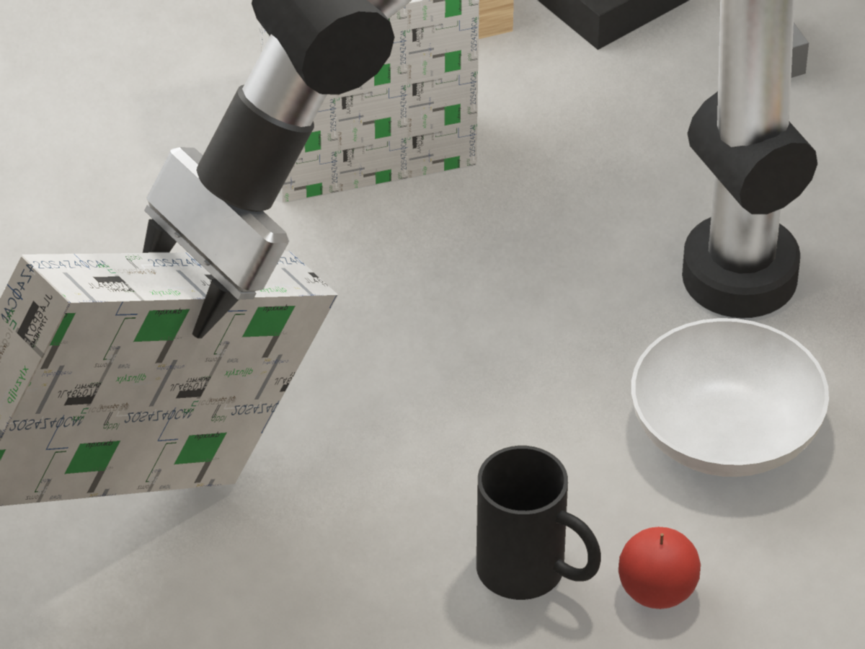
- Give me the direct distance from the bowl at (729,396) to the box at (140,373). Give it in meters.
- 0.51 m
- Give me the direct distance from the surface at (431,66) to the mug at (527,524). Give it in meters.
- 0.46 m
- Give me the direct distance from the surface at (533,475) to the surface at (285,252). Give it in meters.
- 0.25 m
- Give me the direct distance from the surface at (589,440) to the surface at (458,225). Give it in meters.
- 0.26 m
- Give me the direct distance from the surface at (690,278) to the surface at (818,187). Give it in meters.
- 0.17 m
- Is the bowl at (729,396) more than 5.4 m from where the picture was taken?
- no
